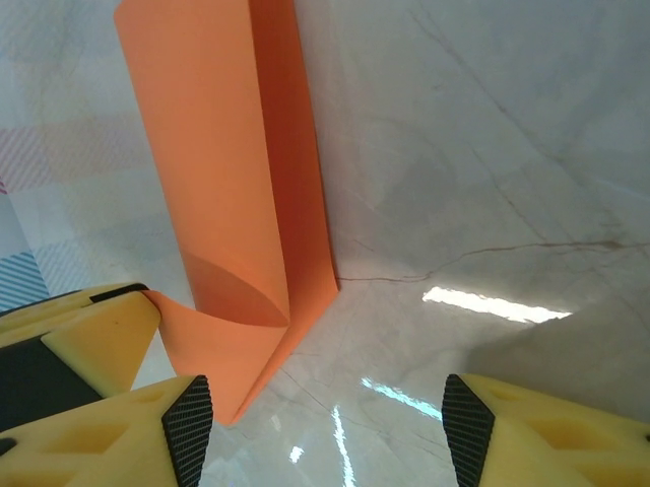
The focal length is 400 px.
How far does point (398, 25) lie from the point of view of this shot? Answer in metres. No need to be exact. 0.08 metres.
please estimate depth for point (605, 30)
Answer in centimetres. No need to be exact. 6 centimetres.
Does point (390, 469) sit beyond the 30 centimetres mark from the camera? No.
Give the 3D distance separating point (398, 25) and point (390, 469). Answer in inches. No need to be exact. 5 inches.
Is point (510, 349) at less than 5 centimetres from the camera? No.
